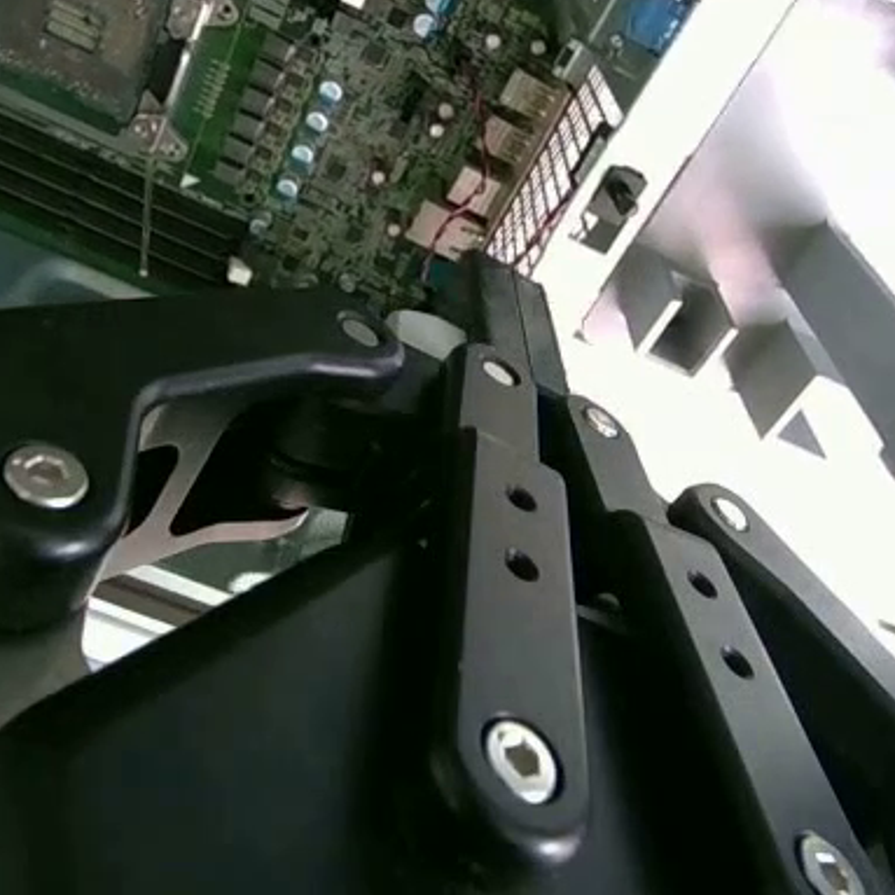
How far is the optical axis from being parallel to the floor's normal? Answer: 38°
